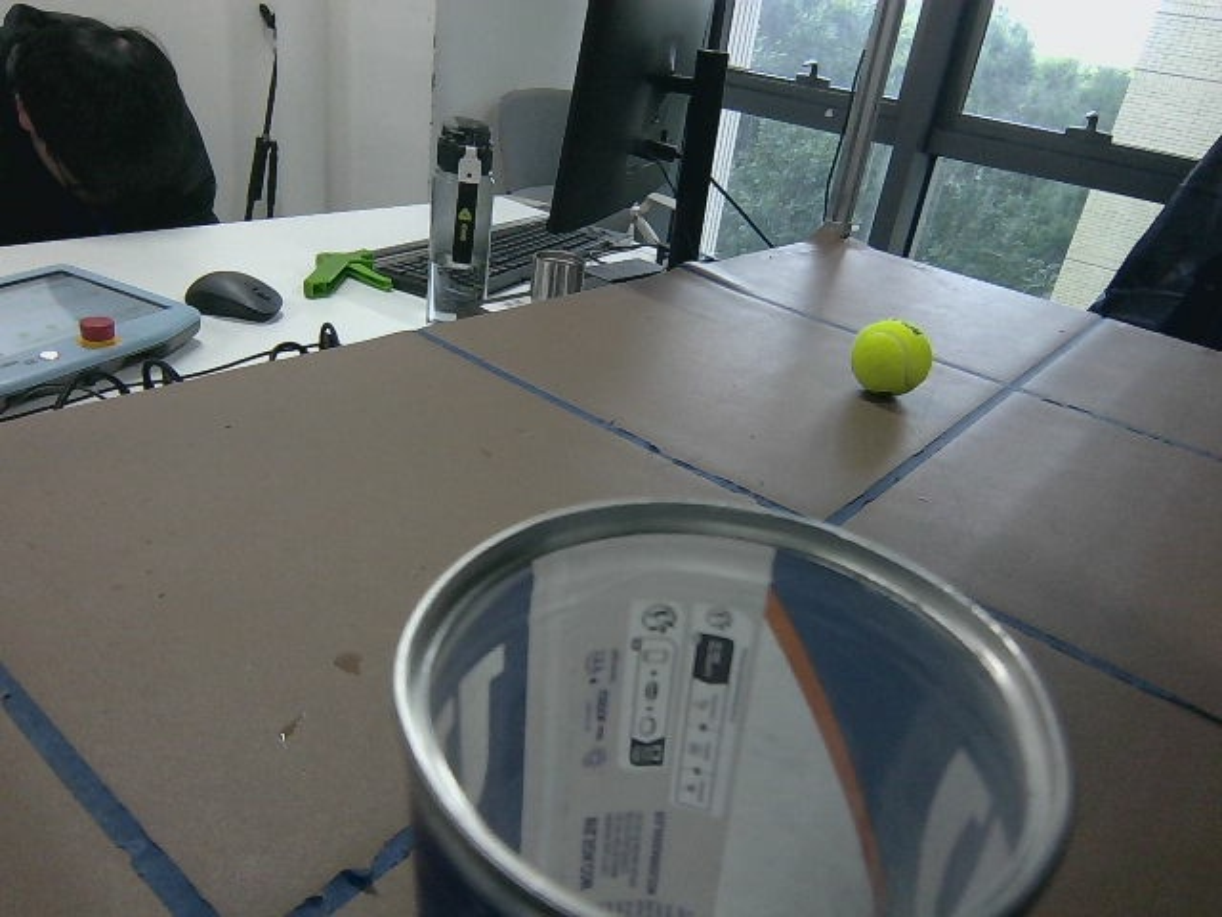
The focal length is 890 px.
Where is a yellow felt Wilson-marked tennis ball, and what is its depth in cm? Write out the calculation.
Location: (892, 352)
Edge pixels: (852, 357), (932, 357)
Size in the image = 932 - 852 = 80 px
True size ≈ 6.5 cm
Distance from the camera = focal length · true size / size in the image = 890 · 6.5 / 80 = 72.3 cm
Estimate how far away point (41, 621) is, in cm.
39.2
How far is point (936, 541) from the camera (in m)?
0.565
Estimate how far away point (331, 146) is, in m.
2.455
